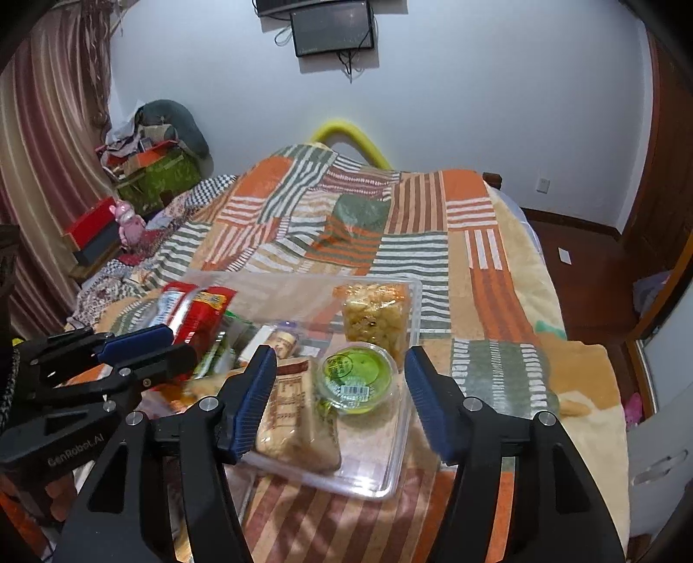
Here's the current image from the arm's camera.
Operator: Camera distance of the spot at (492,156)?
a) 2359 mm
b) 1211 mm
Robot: b
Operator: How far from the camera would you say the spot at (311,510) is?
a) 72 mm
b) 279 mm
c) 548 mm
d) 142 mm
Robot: d
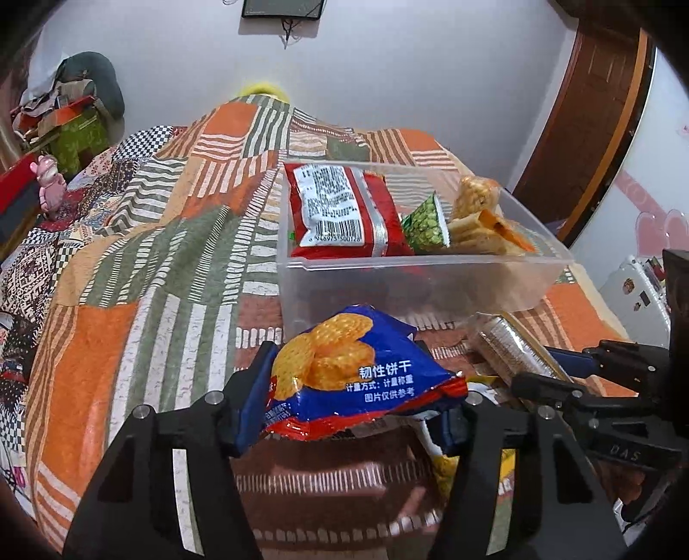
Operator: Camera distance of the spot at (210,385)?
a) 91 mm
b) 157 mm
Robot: b
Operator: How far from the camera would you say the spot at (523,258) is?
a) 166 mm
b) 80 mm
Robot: a
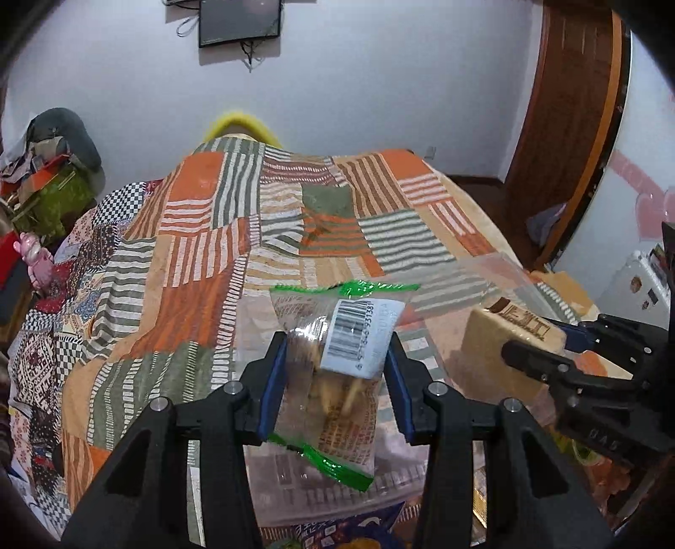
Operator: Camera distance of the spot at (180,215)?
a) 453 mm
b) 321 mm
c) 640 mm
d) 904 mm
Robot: a
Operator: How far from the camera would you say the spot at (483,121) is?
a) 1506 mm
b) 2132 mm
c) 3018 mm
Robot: a
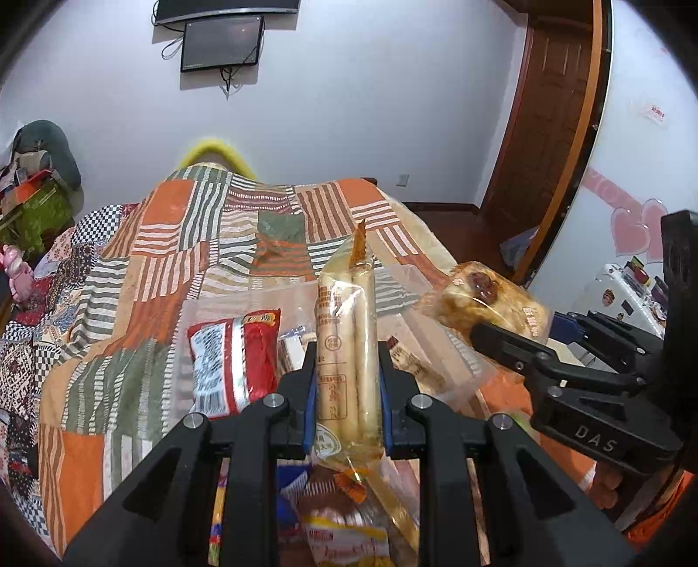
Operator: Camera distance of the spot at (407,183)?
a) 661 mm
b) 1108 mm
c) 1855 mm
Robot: c
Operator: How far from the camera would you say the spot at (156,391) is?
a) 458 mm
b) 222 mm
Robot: b
